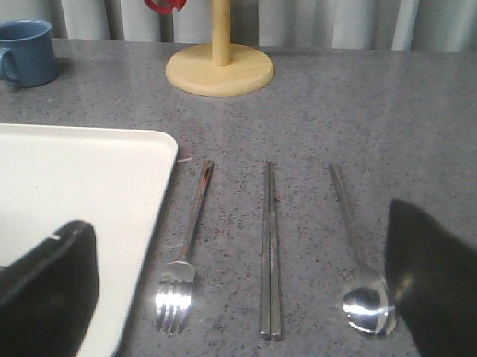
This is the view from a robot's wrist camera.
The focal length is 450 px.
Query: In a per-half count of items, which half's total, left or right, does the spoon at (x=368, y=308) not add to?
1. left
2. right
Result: 1
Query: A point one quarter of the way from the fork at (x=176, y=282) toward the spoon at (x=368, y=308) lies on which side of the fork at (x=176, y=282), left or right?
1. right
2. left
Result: 1
